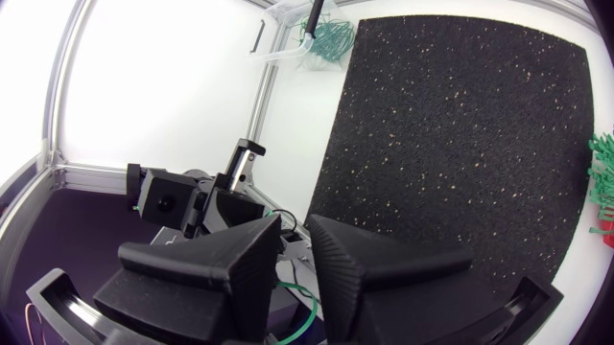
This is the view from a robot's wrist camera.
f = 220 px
Which of the two, the point at [434, 177] or the point at [228, 79], is further from the camera? The point at [228, 79]
The point at [446, 140] and the point at [295, 272]: which one is nearer to the camera? The point at [446, 140]
The point at [226, 137] to the point at [434, 177], how far? 68.1 cm
Tell me the distance from the viewpoint to the point at [462, 234]. 27.9 cm
What is the depth value of the point at [226, 137]? 77.5 cm
Give an estimate of the distance between the point at [295, 272] and the point at [296, 271]. 0.6 cm
